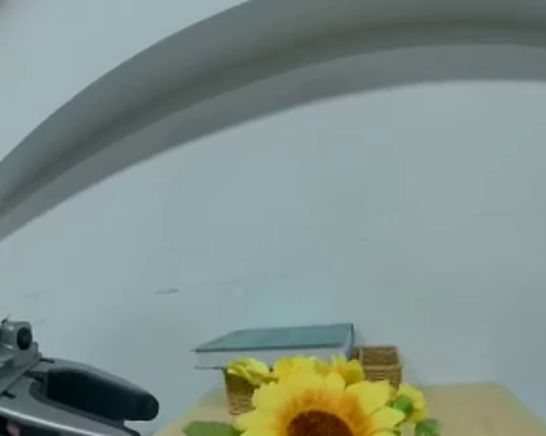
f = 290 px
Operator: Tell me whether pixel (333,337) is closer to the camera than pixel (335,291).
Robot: yes
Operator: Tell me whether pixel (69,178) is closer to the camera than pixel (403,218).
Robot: no
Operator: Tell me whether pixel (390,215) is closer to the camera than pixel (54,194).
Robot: yes
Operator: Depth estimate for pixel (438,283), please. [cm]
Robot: 48.7
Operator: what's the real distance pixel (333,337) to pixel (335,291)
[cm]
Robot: 14.5
